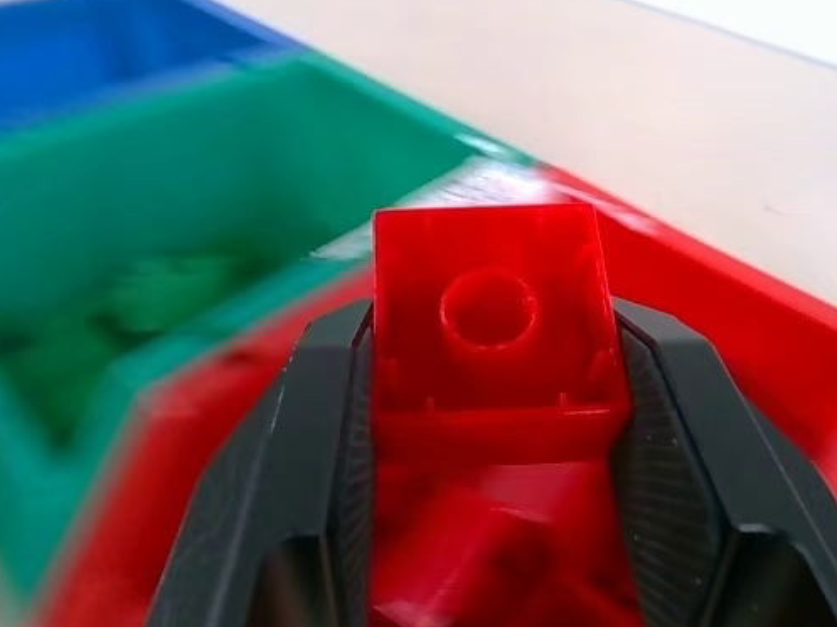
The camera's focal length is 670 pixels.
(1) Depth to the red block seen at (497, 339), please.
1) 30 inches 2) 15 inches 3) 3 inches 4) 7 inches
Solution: 3) 3 inches
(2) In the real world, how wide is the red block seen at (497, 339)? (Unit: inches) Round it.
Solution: 1 inch
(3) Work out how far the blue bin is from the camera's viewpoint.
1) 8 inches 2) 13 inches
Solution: 2) 13 inches
